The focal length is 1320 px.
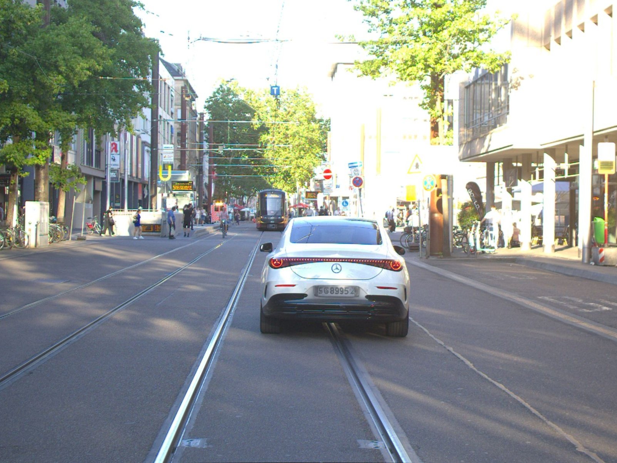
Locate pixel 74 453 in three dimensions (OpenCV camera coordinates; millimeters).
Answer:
(-1460, 1371, 8218)

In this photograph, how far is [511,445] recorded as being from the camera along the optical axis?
8.93 metres

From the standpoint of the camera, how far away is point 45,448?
8.34 meters

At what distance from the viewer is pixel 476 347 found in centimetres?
1551

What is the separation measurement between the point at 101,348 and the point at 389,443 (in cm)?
642

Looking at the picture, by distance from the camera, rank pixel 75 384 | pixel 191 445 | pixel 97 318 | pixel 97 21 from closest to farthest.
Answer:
pixel 191 445, pixel 75 384, pixel 97 318, pixel 97 21

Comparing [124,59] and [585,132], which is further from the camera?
[124,59]

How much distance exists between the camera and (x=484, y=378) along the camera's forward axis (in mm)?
12512

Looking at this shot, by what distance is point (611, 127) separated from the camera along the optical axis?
3927 centimetres

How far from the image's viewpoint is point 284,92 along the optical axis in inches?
1803

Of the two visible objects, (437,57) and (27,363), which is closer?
(27,363)

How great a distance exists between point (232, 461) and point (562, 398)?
4299 millimetres

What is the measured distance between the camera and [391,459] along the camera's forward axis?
8.27 meters

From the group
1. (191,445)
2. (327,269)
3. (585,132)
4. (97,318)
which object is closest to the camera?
(191,445)

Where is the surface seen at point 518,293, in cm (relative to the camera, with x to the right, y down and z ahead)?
(425, 125, 2678)

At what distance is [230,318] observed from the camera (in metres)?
19.0

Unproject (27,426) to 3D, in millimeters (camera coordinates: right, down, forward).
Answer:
(-1969, 1358, 9228)

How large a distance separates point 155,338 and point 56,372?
3.20 m

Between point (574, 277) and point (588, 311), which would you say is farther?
point (574, 277)

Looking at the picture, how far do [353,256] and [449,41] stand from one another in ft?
104

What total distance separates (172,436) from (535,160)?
45050 mm

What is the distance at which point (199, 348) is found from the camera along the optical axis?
14.6 metres

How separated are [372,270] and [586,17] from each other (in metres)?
29.6
